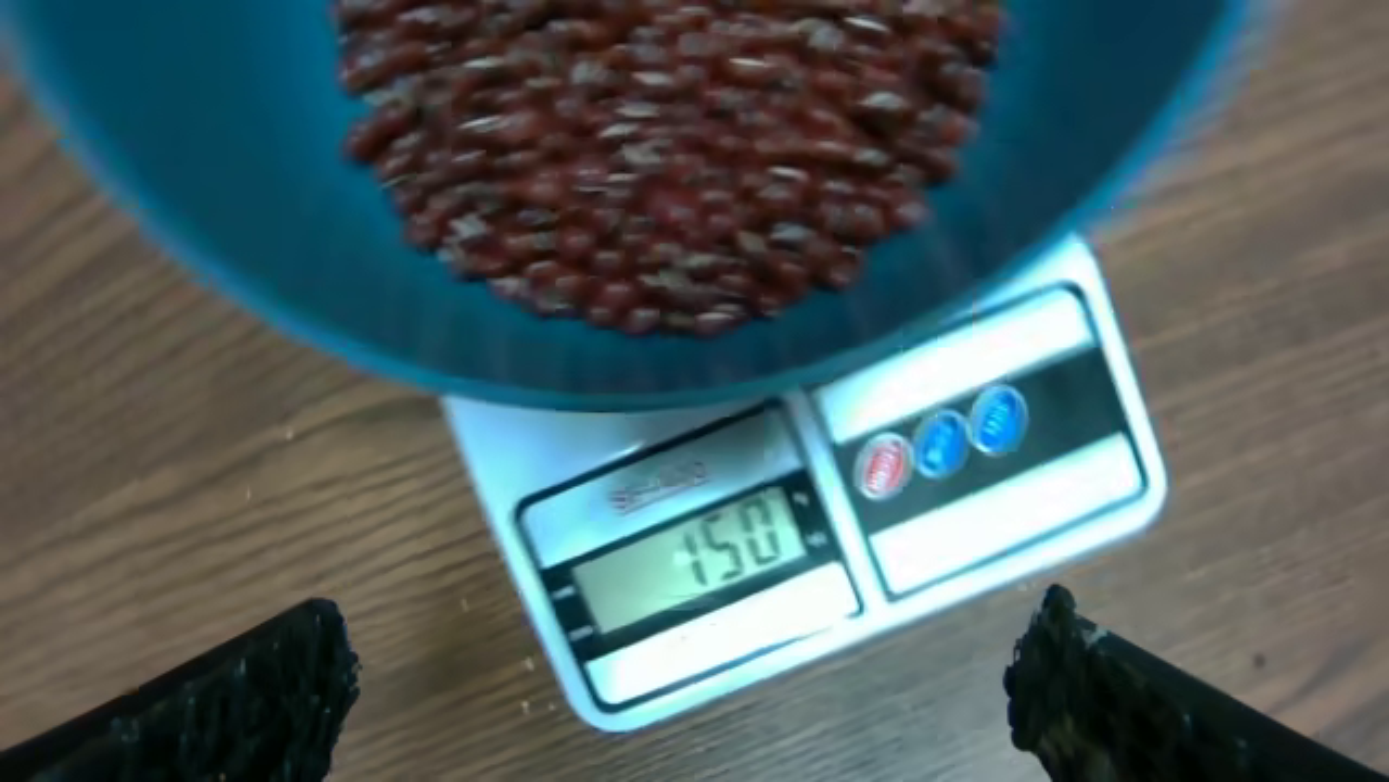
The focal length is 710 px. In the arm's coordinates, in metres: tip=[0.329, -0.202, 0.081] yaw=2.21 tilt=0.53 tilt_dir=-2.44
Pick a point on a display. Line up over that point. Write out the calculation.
Display: pixel (706, 550)
Going straight down, the gripper lands at: (701, 558)
Error right in the picture ≈ 0.001 m
Error up in the picture ≈ 0.002 m
Picture right, in the arm's axes = (cos(yaw), sin(yaw)) = (cos(2.21), sin(2.21)) = (-0.597, 0.803)
Picture up, in the arm's axes = (-sin(yaw), cos(yaw)) = (-0.803, -0.597)
Move = error right × picture right + error up × picture up = 0.001 × (-0.597, 0.803) + 0.002 × (-0.803, -0.597) = (-0.002, 0.000) m
Target = tip + move = (0.329, -0.202) + (-0.002, 0.000) = (0.327, -0.202) m
Distance to move = √((-0.002)² + 0.000²) = 0.002 m
Lined up before moving (within 0.02 m)? 0.002 < 0.02, so yes
